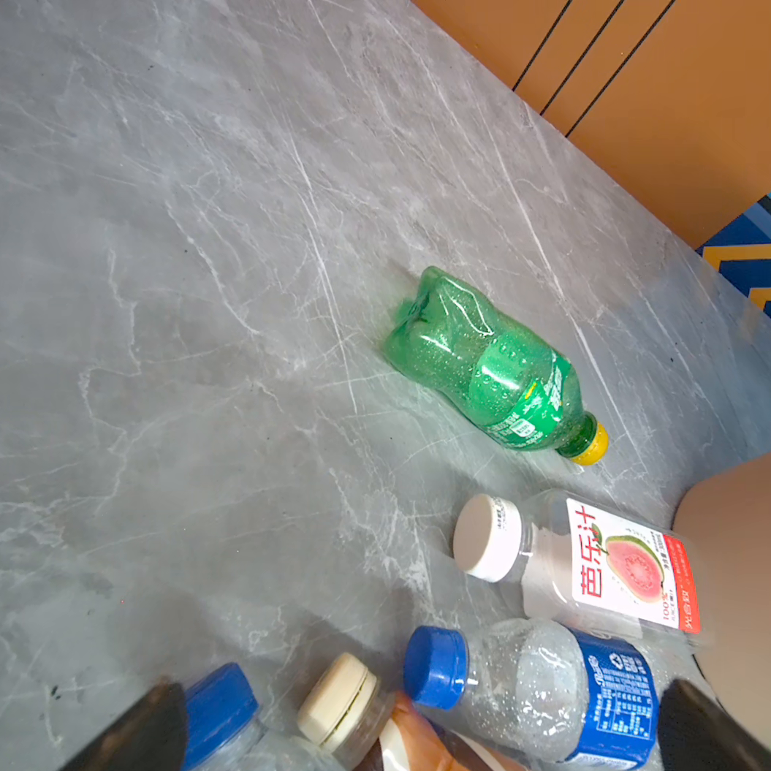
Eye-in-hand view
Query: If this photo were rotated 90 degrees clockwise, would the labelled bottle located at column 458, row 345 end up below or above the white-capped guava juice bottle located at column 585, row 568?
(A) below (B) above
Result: B
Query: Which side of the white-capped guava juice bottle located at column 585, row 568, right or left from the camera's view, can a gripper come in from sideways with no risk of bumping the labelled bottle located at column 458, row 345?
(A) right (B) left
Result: A
